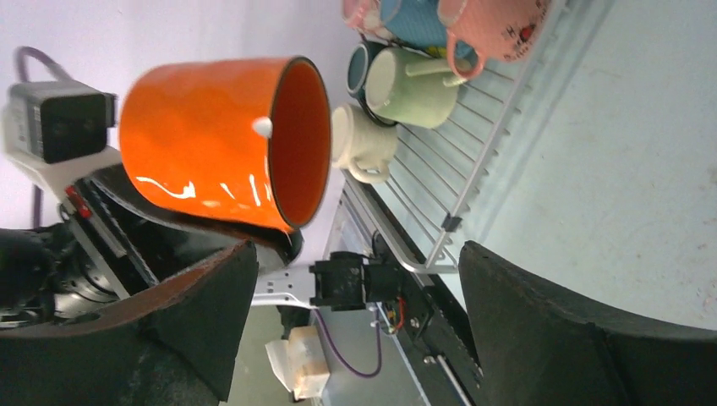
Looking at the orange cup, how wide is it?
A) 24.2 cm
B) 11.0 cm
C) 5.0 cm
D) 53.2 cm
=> B) 11.0 cm
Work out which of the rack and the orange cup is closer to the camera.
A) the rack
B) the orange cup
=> B) the orange cup
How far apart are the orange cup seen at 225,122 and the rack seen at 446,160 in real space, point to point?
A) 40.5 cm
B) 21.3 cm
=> A) 40.5 cm
